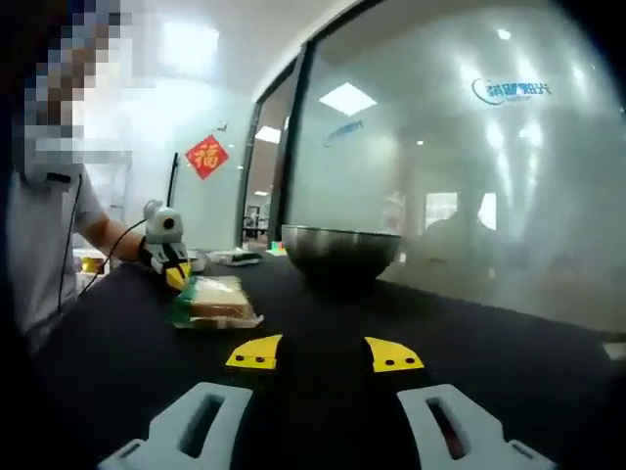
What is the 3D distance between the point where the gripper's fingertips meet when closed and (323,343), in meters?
0.08

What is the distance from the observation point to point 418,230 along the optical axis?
48.9 centimetres

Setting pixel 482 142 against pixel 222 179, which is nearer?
pixel 482 142

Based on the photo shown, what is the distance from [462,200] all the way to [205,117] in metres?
2.18

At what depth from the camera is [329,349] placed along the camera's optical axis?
179 mm

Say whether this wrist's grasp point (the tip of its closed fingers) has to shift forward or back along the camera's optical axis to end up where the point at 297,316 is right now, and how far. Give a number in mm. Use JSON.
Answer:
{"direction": "forward", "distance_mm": 128}

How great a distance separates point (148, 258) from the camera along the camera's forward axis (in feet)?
1.01

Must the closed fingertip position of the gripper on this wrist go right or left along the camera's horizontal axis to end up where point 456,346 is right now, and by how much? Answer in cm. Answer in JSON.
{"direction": "right", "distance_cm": 13.5}

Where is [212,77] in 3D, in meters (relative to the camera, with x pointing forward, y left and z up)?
(1.470, 1.166, 1.746)

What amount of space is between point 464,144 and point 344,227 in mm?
474

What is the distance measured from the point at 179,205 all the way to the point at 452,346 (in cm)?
204.6

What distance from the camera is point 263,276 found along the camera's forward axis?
1.529ft

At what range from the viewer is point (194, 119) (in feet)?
4.91

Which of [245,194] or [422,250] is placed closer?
[422,250]

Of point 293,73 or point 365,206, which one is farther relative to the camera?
point 293,73

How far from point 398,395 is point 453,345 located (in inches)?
6.87

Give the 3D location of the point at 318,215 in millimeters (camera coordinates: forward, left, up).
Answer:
(850, 12, 101)

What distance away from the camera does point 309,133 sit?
0.93m

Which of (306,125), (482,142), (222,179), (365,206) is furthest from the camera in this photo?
(222,179)

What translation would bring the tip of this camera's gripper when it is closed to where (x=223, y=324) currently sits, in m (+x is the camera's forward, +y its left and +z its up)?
(0.058, 0.113, -0.032)

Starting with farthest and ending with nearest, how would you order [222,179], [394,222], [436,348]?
[222,179]
[394,222]
[436,348]

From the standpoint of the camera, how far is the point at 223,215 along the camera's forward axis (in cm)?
175.9

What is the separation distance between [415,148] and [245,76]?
7.196ft

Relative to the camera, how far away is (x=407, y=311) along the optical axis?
0.29m

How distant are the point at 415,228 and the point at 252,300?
0.42 m

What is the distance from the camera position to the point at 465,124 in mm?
358

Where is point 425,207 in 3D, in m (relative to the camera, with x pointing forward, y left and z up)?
(0.471, -0.264, 0.084)
